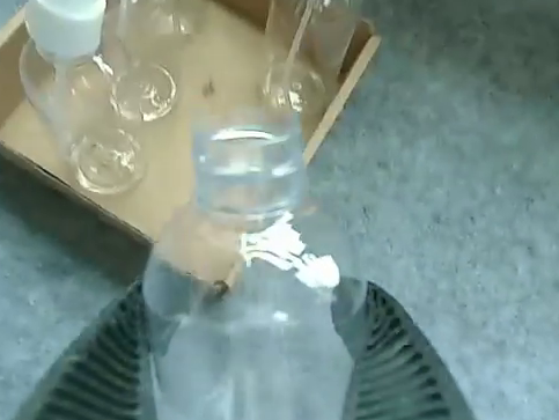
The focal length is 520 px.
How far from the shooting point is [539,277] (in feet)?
0.948

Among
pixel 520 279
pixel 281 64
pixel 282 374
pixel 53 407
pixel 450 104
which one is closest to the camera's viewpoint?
pixel 53 407

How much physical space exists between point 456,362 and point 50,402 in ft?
0.749

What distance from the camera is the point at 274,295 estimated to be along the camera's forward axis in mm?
104

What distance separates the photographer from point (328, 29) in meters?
0.227

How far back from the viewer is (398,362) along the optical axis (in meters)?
0.096

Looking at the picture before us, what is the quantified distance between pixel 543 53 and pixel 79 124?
0.955 feet

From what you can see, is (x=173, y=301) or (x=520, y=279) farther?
(x=520, y=279)

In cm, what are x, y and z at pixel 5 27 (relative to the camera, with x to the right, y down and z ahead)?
(-12.8, -8.5, 24.0)

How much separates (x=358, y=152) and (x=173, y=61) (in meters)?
0.117

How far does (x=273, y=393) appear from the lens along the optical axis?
10.5cm

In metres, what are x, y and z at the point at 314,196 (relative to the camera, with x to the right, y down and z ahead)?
(0.019, -0.008, 0.284)

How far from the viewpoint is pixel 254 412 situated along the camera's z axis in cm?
10.5

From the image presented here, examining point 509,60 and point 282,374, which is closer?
point 282,374

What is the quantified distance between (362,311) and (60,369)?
5.8 centimetres

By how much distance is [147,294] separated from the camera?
0.112m

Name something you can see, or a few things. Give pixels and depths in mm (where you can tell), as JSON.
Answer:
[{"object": "open bottle", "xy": [249, 257]}, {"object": "box floor", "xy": [207, 82], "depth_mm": 294}]

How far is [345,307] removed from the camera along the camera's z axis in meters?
0.108
